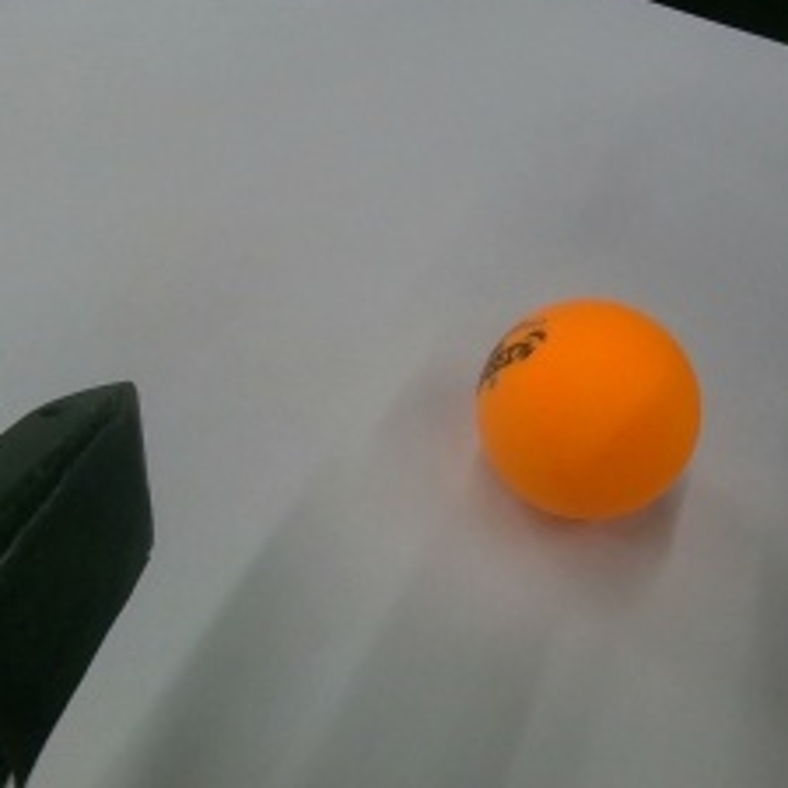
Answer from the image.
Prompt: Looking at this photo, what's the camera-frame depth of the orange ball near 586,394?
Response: 12.4 cm.

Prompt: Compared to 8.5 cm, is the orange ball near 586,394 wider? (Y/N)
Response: N.

